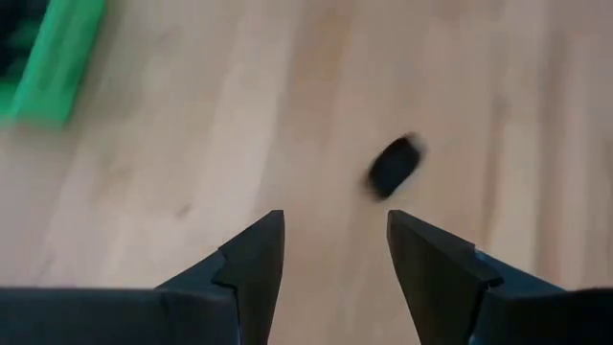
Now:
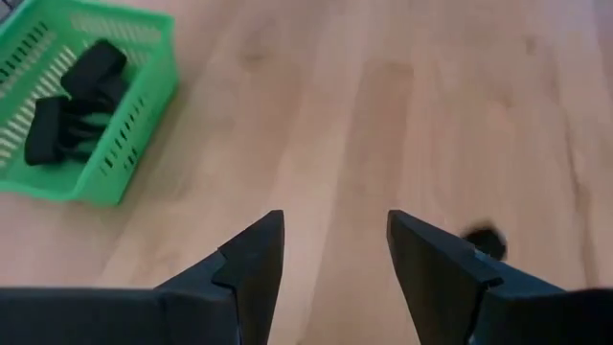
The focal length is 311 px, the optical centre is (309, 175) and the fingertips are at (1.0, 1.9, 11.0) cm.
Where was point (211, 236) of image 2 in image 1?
[160, 153]
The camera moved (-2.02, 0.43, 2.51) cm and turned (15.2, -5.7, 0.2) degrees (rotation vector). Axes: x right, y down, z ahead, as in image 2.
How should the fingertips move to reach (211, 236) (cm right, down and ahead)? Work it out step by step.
Match in image 1: (160, 153)
Lens distortion: small
With the camera's turn undone = (160, 153) rotated by (-15.2, 5.7, -0.2) degrees = (195, 236)
Shift in x = 195 - 211 = -16 px
Pixels from centre = 195 - 309 = -114 px
Depth = (focal length * move right - pixels from centre * move ahead) / shift = (311 * (-2.02) - (-114) * 2.51) / (-16) = (-628.22 - (-286.14)) / (-16) = -342.08 / (-16) = 21.4 cm
Right of the camera = (x - centre x) * depth / focal length = (211 - 309) * 21.4 / 311 = -6.7 cm
Down from the camera = (y - centre y) * depth / focal length = (236 - 175) * 21.4 / 311 = 4.2 cm
Offset = (right, down, depth) - fingertips = (-6.7, 4.2, 21.4) - (1.0, 1.9, 11.0) = (-7.7, 2.3, 10.4) cm
Would the fingertips close on that exact spot? no
